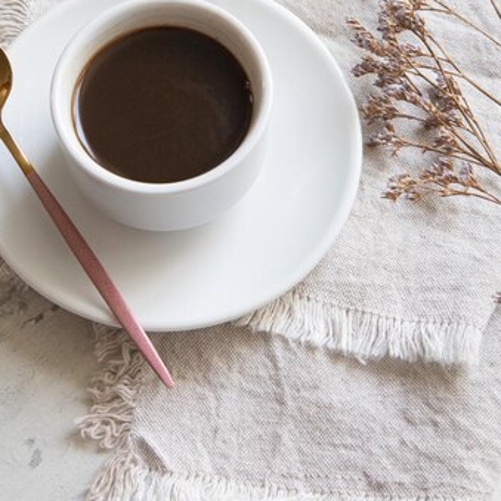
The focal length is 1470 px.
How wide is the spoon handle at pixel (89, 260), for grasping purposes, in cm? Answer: 0.6 centimeters
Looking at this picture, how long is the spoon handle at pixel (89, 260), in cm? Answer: 10.9 centimeters
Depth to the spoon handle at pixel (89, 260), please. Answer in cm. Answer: 51.5 centimeters
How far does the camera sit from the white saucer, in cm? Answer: 52.5 centimeters
